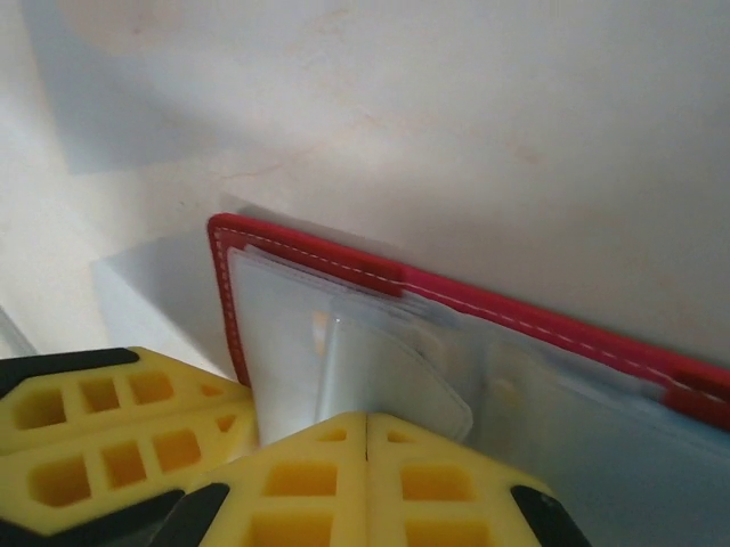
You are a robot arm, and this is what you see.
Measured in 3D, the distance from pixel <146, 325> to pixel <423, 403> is fifteen centimetres.
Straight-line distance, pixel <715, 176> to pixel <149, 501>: eleven centimetres.
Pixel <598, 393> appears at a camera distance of seven centimetres.
